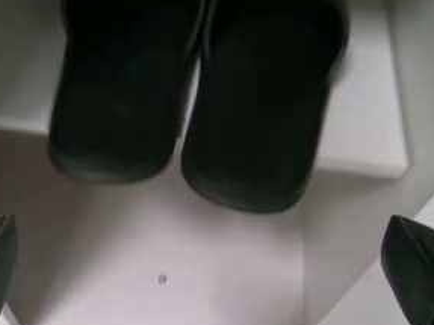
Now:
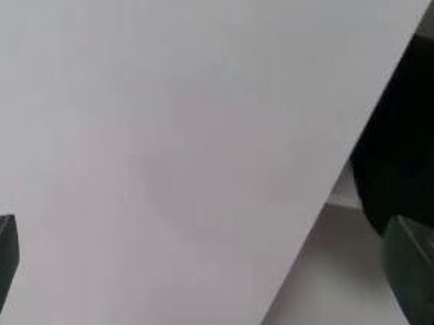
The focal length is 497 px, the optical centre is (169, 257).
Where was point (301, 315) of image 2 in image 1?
[127, 253]
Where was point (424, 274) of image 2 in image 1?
on the gripper
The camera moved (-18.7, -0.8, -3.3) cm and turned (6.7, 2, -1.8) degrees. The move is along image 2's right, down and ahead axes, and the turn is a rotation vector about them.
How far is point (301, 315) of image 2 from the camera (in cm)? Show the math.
In image 1: (127, 253)
Lens distortion: small
With the camera's turn undone = (127, 253) rotated by (-6.7, -2, 1.8) degrees = (108, 310)
Disparity in x = 108 − 301 = -193 px
Pixels from centre = 108 − 169 = -61 px
Depth = (focal length × move right − pixels from centre × move ahead) / disparity = (497 × (-18.7) − (-61) × (-3.3)) / (-193) = (-9293.9 − 201.3) / (-193) = -9495.2 / (-193) = 49.2 cm
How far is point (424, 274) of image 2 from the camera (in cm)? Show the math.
In image 1: it moves with the camera, so can't triangulate
Depth ≈ 10.5 cm
